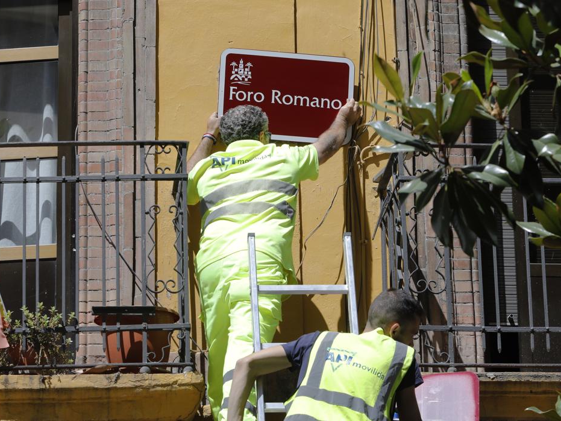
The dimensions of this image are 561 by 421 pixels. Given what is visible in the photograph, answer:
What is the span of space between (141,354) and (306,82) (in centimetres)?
269

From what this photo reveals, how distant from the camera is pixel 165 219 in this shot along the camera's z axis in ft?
44.9

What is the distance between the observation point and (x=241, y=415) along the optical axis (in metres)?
8.90

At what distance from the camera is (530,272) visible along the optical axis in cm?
1370

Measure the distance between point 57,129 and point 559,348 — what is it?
3.97 meters

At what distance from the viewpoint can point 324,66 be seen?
1398cm

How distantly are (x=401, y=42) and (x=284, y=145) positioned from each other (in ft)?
8.36

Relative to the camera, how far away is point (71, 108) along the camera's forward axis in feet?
49.1

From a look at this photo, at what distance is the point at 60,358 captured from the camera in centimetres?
1210

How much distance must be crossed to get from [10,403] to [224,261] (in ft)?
4.85

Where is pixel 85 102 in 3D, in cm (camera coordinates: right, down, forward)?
(-132, -73, 1433)

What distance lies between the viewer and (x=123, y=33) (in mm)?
14397

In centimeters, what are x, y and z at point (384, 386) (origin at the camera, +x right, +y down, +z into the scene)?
(42, 72, 863)

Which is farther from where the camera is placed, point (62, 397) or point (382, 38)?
point (382, 38)

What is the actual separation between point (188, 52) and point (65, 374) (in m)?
3.31

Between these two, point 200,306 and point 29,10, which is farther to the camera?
point 29,10

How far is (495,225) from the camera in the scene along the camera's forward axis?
6.50 m

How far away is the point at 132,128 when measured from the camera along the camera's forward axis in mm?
14000

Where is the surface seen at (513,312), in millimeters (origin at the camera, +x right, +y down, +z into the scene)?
(1514, 661, 13803)

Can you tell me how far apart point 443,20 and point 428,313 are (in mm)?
2364
